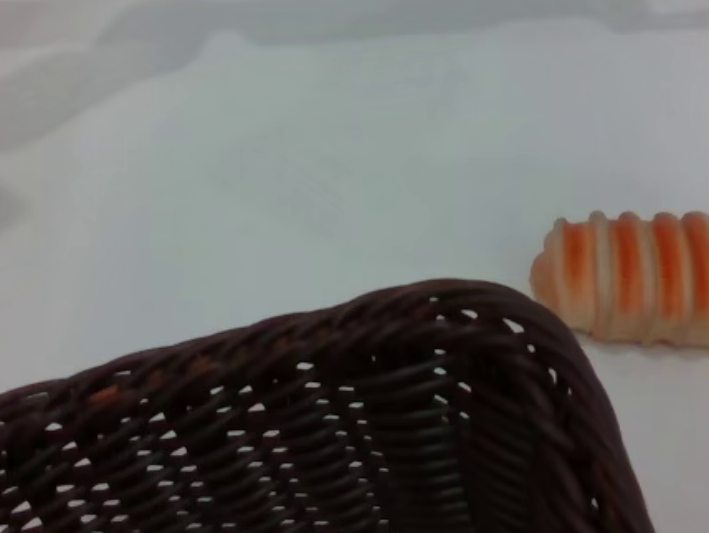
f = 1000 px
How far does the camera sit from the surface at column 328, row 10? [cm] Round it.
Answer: 64
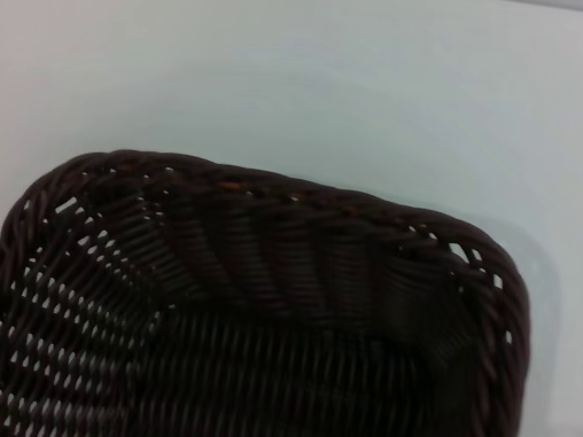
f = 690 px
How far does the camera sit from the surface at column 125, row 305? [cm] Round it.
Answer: 33
